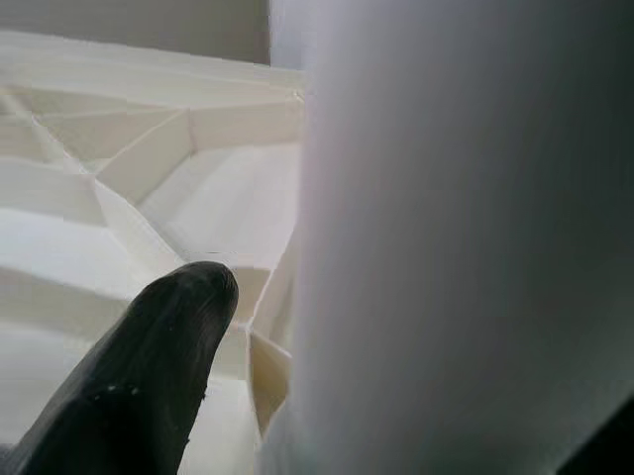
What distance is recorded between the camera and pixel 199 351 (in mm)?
76

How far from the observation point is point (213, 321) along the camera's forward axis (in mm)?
83

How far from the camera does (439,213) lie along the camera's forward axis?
0.060 meters

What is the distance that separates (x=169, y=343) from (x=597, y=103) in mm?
70

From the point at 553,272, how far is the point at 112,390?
62 mm

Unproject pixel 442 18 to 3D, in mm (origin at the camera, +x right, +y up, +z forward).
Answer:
(20, 35, 65)

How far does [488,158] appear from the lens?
5.3 centimetres

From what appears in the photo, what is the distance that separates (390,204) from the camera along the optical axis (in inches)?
3.00

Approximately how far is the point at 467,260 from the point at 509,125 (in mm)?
19

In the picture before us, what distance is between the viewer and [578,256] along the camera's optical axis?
51mm

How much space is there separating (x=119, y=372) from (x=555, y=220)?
62mm

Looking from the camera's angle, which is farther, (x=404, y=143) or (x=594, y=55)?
(x=404, y=143)

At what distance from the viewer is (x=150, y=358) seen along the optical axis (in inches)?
2.41

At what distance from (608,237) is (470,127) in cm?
2.2

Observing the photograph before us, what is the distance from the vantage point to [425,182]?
63 mm

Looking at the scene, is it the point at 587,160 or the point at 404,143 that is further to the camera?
the point at 404,143

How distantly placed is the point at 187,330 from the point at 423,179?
0.050 meters

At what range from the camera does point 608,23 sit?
0.044 m

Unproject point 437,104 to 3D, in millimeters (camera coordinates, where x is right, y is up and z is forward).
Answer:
(19, 20, 63)

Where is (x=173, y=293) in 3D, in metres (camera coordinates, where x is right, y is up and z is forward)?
(-0.025, -0.011, 0.071)
